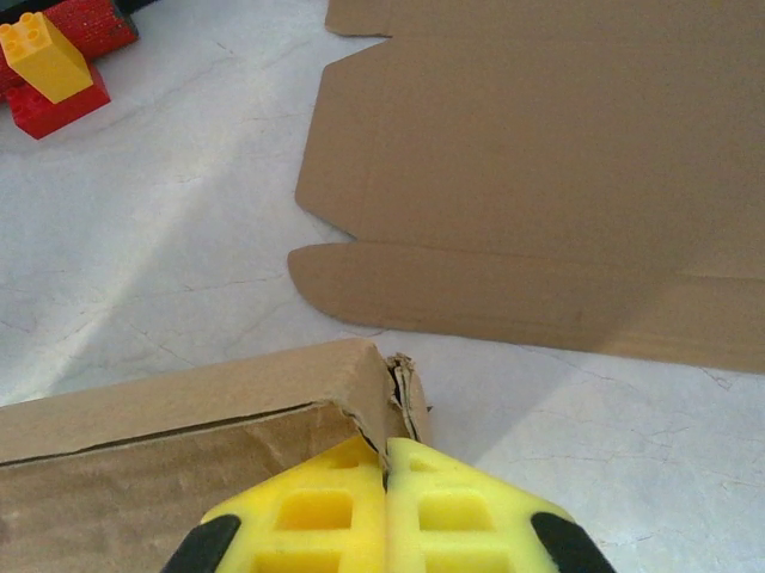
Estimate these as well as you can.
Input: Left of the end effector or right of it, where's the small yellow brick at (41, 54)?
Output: left
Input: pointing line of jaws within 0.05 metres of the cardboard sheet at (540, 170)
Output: nope
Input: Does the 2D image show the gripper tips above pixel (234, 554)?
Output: yep
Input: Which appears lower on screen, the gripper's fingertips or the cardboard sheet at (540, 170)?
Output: the gripper's fingertips
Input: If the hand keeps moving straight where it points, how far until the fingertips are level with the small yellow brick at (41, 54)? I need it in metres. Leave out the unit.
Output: 0.269
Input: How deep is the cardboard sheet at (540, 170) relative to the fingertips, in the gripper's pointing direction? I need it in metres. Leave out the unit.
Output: 0.225
